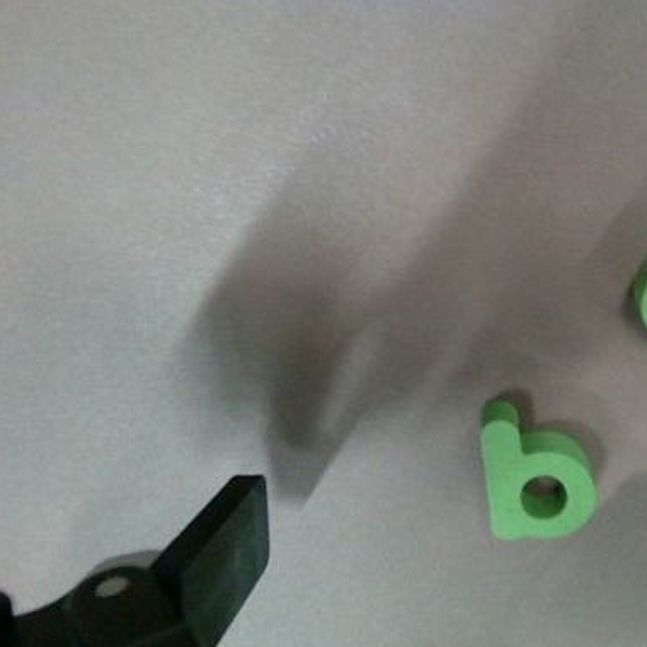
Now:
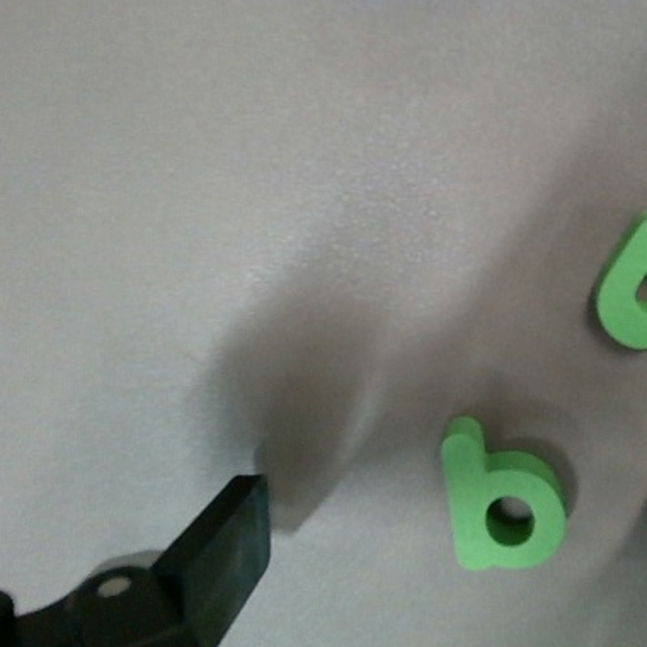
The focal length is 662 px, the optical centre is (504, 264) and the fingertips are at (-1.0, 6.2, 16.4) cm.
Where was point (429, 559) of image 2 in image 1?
[459, 522]
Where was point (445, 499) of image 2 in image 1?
[480, 477]
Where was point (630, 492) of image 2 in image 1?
out of view
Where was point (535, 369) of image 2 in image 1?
[570, 357]
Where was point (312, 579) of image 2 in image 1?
[319, 537]
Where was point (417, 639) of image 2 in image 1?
[446, 593]
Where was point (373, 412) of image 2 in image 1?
[392, 388]
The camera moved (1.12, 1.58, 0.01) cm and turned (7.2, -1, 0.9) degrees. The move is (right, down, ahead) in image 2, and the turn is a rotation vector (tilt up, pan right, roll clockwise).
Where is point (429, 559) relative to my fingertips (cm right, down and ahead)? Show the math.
In image 1: (459, 522)
Lens distortion: small
With the camera's turn undone = (459, 522) rotated by (-7.2, 1, -0.9) degrees = (473, 624)
Shift in y = 624 - 559 = 65 px
Pixels from centre = 624 - 264 = 360 px
Depth = (focal length * move down - pixels from centre * move ahead) / shift = (662 * 1.58 - 360 * 0.01) / 65 = (1045.96 - 3.6) / 65 = 1042.36 / 65 = 16.0 cm
Right of the camera = (x - centre x) * depth / focal length = (429 - 504) * 16.0 / 662 = -1.8 cm
Down from the camera = (y - centre y) * depth / focal length = (559 - 264) * 16.0 / 662 = 7.1 cm
From the fingertips = (right, down, depth) - fingertips = (-1.8, 7.1, 16.0) - (-1.0, 6.2, 16.4) = (-0.8, 0.9, -0.4) cm
If I closed now, would that point be between the fingertips? maybe
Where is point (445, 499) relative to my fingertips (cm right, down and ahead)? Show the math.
In image 1: (480, 477)
Lens distortion: small
With the camera's turn undone = (480, 477) rotated by (-7.2, 1, -0.9) degrees = (495, 573)
Shift in y = 573 - 499 = 74 px
Pixels from centre = 573 - 264 = 309 px
Depth = (focal length * move down - pixels from centre * move ahead) / shift = (662 * 1.58 - 309 * 0.01) / 74 = (1045.96 - 3.09) / 74 = 1042.87 / 74 = 14.1 cm
Right of the camera = (x - centre x) * depth / focal length = (445 - 504) * 14.1 / 662 = -1.3 cm
Down from the camera = (y - centre y) * depth / focal length = (499 - 264) * 14.1 / 662 = 5.0 cm
From the fingertips = (right, down, depth) - fingertips = (-1.3, 5.0, 14.1) - (-1.0, 6.2, 16.4) = (-0.3, -1.2, -2.3) cm
If I closed now, would that point be between the fingertips? maybe
